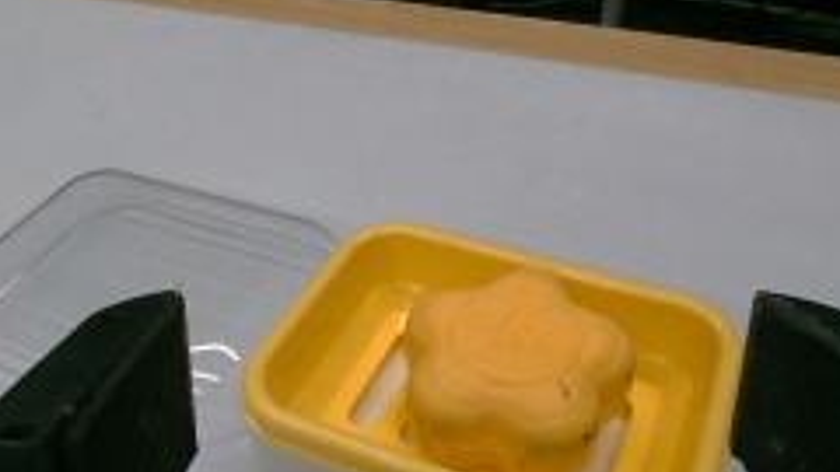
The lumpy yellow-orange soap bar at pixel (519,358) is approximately 6.1 cm in width.
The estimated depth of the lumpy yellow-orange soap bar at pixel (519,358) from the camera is 20.0 cm.
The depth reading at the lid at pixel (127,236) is 32.0 cm.
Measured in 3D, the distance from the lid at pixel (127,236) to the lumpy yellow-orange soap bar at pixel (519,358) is 19.3 cm.
